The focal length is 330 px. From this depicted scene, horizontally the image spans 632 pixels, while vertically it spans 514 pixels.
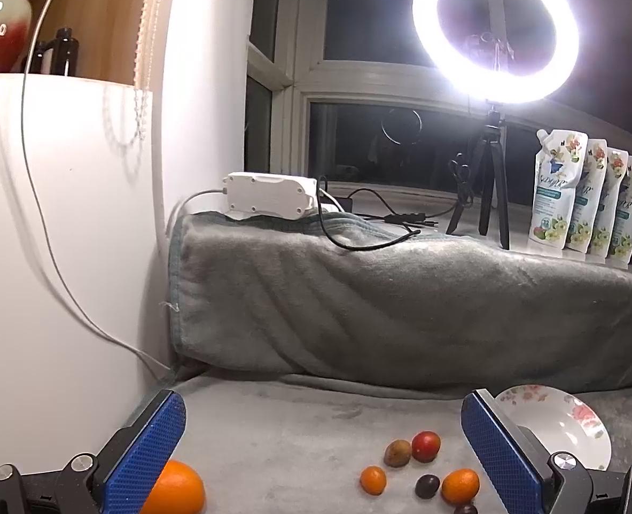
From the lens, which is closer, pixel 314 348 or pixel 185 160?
pixel 314 348

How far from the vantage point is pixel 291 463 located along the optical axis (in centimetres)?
28.7

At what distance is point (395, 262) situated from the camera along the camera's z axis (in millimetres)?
355

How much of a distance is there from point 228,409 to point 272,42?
1.089m

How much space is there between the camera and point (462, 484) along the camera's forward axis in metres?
0.224

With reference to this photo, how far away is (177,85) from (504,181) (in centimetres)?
48.3

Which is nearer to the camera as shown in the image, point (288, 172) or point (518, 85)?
point (518, 85)

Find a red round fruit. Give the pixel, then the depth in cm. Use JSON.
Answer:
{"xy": [426, 446], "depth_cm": 28.4}

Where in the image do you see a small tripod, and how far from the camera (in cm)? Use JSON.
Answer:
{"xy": [486, 182], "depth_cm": 44.4}

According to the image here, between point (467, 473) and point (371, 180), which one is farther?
point (371, 180)

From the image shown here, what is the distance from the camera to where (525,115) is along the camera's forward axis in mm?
923

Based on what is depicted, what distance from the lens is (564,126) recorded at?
2.933 ft

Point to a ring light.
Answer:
(495, 27)

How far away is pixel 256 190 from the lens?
0.411 meters

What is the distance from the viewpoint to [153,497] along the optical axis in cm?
18.7

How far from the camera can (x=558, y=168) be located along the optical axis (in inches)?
18.55

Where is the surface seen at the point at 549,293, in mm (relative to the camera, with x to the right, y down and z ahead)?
(289, 36, 329)

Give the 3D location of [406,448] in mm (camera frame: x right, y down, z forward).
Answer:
(93, 193, 283)

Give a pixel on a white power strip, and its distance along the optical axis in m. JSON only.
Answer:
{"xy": [270, 195], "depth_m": 0.404}

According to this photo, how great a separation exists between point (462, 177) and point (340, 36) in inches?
33.26

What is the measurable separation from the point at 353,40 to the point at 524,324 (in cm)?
103.8
